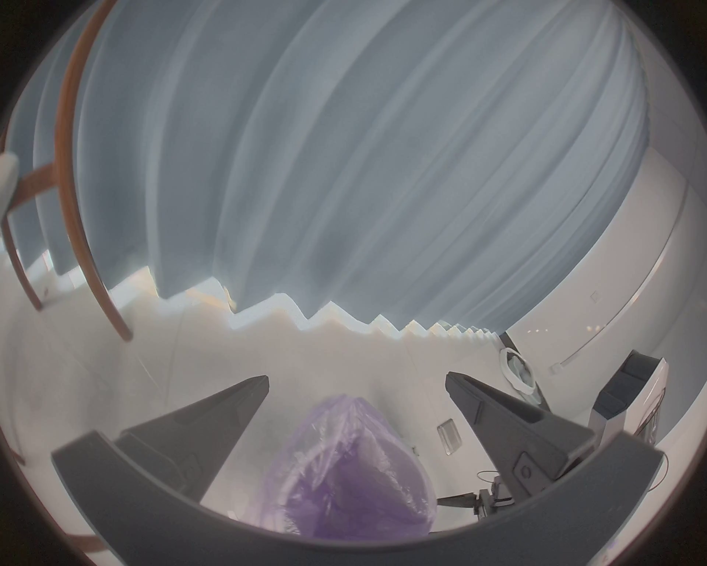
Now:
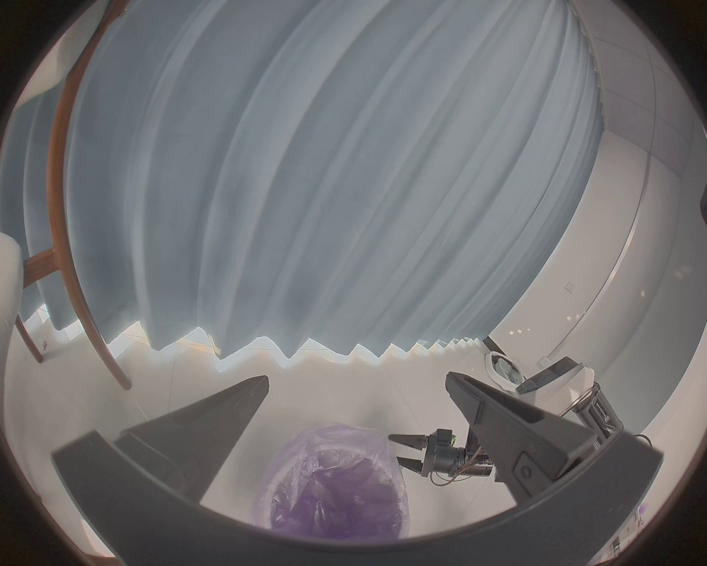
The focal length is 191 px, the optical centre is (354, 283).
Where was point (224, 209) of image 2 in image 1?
[258, 138]
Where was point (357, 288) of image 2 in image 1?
[392, 252]
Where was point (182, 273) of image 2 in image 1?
[200, 213]
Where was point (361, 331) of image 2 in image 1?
[388, 299]
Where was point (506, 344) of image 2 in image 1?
[521, 343]
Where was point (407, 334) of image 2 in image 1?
[432, 311]
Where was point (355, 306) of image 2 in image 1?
[386, 272]
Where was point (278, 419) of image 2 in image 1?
[290, 385]
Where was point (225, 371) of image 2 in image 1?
[238, 329]
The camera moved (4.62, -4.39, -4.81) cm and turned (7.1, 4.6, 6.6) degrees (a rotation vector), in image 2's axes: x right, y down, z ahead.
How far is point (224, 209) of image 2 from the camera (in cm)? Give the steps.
Match in image 1: (258, 138)
Lens distortion: too large to triangulate
Estimated depth: about 30.4 cm
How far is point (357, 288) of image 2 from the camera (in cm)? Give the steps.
Match in image 1: (392, 252)
Lens distortion: small
With the camera's turn undone = (392, 252) rotated by (-7.1, -4.6, -6.6) degrees = (374, 273)
Shift in x = 374 - 357 = 17 px
Pixels from centre = 374 - 354 = 20 px
Depth = (focal length * move right - pixels from centre * move ahead) / shift = (191 * 4.62 - 20 * (-4.81)) / 17 = (882.42 - (-96.2)) / 17 = 978.62 / 17 = 57.6 cm
